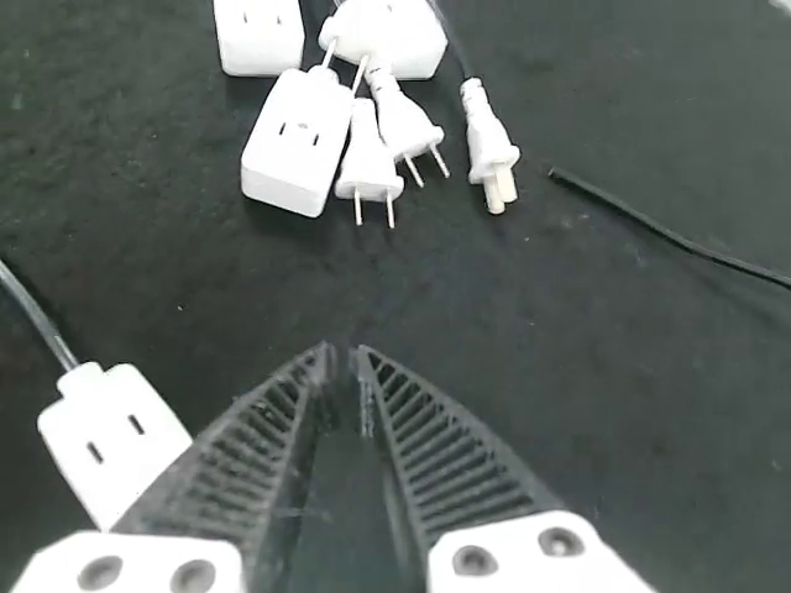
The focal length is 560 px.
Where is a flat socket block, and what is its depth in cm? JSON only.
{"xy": [289, 150], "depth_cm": 19.1}
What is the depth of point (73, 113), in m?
0.196
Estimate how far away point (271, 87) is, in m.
0.220
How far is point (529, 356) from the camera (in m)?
0.209
